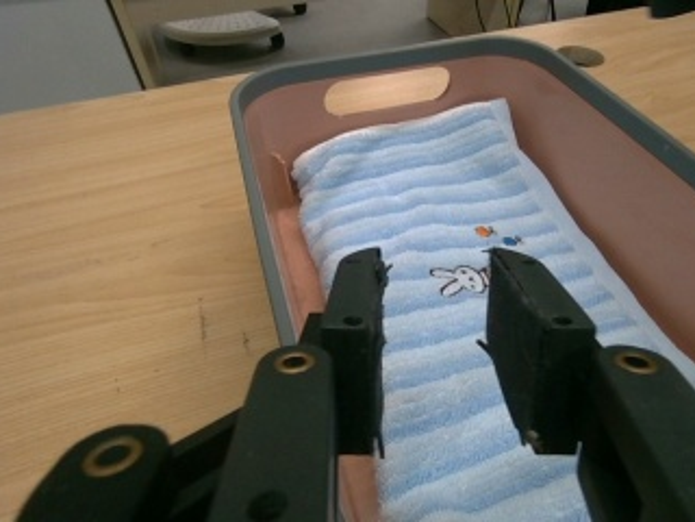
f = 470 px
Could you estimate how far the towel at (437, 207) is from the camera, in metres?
Roughly 0.277 metres

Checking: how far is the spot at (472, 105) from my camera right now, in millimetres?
Roughly 307 millimetres

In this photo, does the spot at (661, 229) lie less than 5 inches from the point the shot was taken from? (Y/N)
N

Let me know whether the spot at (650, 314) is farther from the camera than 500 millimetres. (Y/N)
N

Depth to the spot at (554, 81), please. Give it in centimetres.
Roughly 27.3 centimetres

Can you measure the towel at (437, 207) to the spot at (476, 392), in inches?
Roughly 4.7 inches

